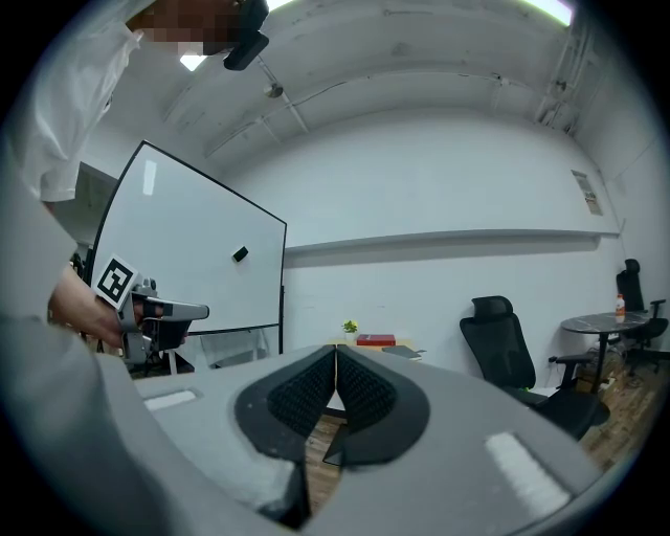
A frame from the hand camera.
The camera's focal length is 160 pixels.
1. I'm trying to tell which is farther from the camera, the spot at (230, 140) or the spot at (409, 215). Return JSON.
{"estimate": "spot at (230, 140)"}
2. Where along the depth axis is the spot at (433, 190), counting from the camera? Give it in inches. Return JSON.
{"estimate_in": 39.9}
3. What is the depth value of the spot at (373, 232)? Give it in inches. Return JSON.
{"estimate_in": 43.9}
4. Work out how far the spot at (451, 336) is from the spot at (409, 215). Give it in inches. Return JSON.
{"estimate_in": 36.5}
5. how far away is the spot at (420, 223) from the camera in this shot
Give it in inches. Return JSON.
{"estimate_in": 39.7}
